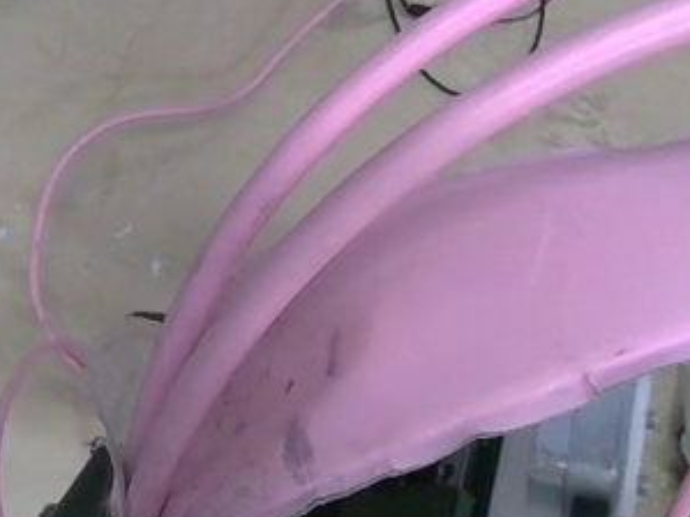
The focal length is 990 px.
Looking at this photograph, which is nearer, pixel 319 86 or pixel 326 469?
pixel 326 469

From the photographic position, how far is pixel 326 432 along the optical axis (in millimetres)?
97

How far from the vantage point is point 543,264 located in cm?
10.0

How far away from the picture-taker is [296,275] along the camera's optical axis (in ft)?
0.345

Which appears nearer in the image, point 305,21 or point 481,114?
point 481,114

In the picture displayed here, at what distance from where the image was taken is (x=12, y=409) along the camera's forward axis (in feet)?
1.341

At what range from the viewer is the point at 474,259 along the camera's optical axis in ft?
0.336

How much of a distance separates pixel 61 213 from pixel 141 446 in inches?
12.71

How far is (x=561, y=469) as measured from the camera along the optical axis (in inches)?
10.99

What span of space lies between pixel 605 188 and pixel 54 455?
0.364 meters

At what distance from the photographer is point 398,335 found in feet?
0.328

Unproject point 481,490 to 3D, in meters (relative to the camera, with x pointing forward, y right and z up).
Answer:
(0.297, 0.039, -0.069)

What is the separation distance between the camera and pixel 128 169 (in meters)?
0.428

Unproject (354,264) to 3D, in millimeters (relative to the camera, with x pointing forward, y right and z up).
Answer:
(108, 1, -1)

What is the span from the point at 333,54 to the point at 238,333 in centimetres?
38.8

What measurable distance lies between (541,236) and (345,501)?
0.238m

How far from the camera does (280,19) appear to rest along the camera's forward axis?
462mm

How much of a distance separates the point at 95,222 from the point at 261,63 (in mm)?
108

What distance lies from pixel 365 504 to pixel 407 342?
22.9 cm

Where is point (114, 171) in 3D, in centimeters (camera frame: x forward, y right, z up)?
(42.5, -10.1, 3.7)
